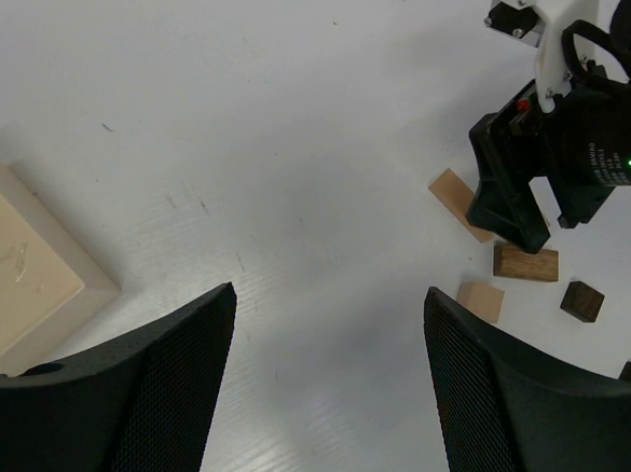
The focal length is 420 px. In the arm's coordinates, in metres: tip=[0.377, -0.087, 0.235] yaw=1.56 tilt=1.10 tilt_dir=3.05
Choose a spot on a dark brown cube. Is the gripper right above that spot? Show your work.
Dark brown cube: pixel (584, 301)
Going straight down, the gripper lands at: (301, 315)
Gap right in the picture ≈ 0.265 m
Gap up in the picture ≈ 0.016 m
Picture right, in the arm's axes = (cos(yaw), sin(yaw)) = (cos(1.56), sin(1.56)) = (0.011, 1.000)
Picture up, in the arm's axes = (-sin(yaw), cos(yaw)) = (-1.000, 0.011)
Move = gap right · picture right + gap up · picture up = 0.265 · (0.011, 1.000) + 0.016 · (-1.000, 0.011) = (-0.013, 0.265) m
Target = tip + move = (0.377, -0.087) + (-0.013, 0.265) = (0.364, 0.178) m
Length of the move = √((-0.013)² + 0.265²) = 0.265 m
Lined up (within 0.02 m)? 0.265 ≥ 0.02, so no
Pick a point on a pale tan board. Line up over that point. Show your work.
Pale tan board: pixel (54, 288)
Going straight down, the gripper lands at: (301, 315)
Gap right in the picture ≈ -0.201 m
Gap up in the picture ≈ 0.018 m
Picture right, in the arm's axes = (cos(yaw), sin(yaw)) = (cos(1.56), sin(1.56)) = (0.011, 1.000)
Picture up, in the arm's axes = (-sin(yaw), cos(yaw)) = (-1.000, 0.011)
Move = gap right · picture right + gap up · picture up = -0.201 · (0.011, 1.000) + 0.018 · (-1.000, 0.011) = (-0.020, -0.201) m
Target = tip + move = (0.377, -0.087) + (-0.020, -0.201) = (0.357, -0.288) m
Length of the move = √((-0.020)² + (-0.201)²) = 0.202 m
Already lined up (within 0.02 m)? 0.202 ≥ 0.02, so no
